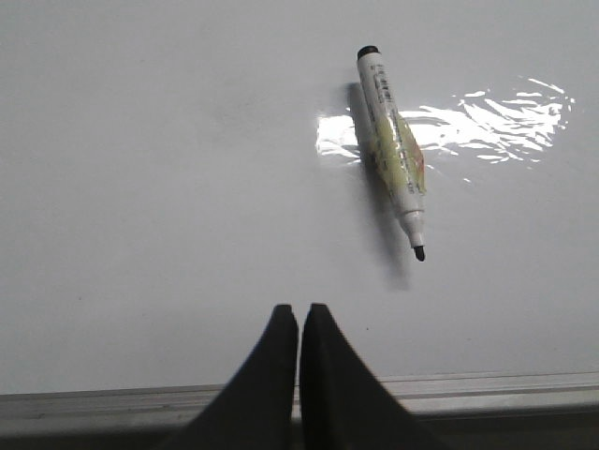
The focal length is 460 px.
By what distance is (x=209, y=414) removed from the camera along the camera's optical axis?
0.225ft

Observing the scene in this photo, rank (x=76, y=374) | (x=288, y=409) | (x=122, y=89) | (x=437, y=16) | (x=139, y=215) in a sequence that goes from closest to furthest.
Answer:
(x=288, y=409) → (x=76, y=374) → (x=139, y=215) → (x=122, y=89) → (x=437, y=16)

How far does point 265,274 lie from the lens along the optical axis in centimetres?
25.3

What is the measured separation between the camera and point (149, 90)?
0.285 meters

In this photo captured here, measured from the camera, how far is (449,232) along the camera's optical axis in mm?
263

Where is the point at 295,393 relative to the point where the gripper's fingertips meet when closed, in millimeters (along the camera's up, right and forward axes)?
(-35, -1, 52)

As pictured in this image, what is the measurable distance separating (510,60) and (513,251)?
5.01 inches

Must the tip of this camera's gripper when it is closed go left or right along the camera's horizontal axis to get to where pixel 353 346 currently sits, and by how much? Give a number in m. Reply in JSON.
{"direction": "right", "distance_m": 0.028}

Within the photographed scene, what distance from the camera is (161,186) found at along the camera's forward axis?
266 mm

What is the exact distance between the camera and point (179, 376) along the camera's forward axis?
9.25 inches

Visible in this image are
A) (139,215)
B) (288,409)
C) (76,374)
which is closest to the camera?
(288,409)

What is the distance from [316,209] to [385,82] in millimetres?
82

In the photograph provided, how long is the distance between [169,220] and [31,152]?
0.092m

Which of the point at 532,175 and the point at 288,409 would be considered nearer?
the point at 288,409

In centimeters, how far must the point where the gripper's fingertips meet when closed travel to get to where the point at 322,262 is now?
14.0

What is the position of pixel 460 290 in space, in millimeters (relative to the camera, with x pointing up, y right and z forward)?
(-46, 88, 253)

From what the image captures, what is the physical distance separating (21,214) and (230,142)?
0.122 meters

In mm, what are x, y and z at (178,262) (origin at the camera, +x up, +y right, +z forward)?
(-31, -67, 253)

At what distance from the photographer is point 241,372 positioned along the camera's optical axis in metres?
0.081

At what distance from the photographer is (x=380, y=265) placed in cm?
25.6

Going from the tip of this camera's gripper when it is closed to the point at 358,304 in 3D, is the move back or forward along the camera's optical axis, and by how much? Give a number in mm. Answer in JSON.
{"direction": "forward", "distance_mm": 133}

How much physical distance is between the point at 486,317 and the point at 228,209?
15.2 cm

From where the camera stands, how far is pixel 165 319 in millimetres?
243

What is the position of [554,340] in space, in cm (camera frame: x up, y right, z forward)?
(-7.1, 13.5, 24.7)

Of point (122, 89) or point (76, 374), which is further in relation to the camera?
point (122, 89)

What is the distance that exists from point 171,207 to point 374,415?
8.37 inches
